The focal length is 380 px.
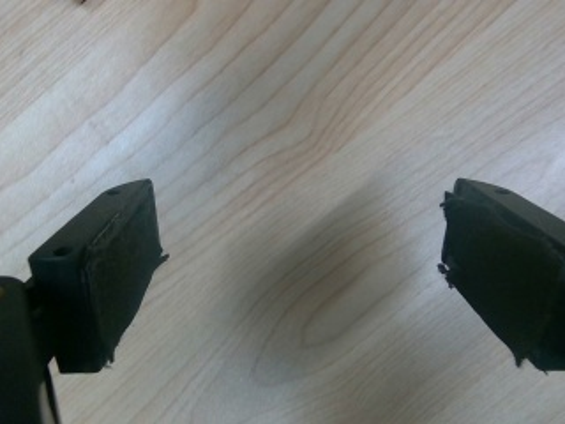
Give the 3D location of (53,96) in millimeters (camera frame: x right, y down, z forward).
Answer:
(-85, -43, 140)

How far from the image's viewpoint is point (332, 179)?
5.31 inches

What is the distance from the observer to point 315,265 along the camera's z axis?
0.441 feet

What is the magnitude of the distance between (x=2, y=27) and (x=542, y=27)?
0.642 feet

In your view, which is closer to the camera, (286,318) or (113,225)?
(113,225)

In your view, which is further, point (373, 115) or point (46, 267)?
point (373, 115)

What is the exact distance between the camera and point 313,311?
0.134 metres

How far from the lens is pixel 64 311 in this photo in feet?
0.231

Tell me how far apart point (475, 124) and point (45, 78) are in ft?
0.514

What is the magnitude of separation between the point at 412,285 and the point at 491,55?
8.4 centimetres

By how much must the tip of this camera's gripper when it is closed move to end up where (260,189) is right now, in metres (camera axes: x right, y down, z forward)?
(-0.011, -0.003, 0.028)

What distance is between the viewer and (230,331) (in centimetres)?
13.5

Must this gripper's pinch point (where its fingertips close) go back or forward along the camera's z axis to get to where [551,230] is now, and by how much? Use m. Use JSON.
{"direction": "back", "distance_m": 0.034}

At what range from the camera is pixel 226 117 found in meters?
0.137

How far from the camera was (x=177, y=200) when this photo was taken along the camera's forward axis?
0.137m

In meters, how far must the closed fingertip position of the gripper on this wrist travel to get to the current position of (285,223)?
0.029

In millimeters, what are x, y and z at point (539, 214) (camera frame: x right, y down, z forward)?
(53, 1, 80)

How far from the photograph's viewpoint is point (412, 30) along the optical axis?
13.5cm

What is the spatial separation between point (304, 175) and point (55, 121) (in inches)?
3.72

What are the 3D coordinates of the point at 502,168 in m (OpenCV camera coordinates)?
(0.075, -0.015, 0.132)

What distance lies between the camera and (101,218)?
8.3cm

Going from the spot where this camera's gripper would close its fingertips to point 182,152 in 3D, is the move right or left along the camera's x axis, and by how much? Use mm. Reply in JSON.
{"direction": "left", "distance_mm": 39}

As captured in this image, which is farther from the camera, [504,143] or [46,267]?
[504,143]

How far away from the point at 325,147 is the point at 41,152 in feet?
0.344
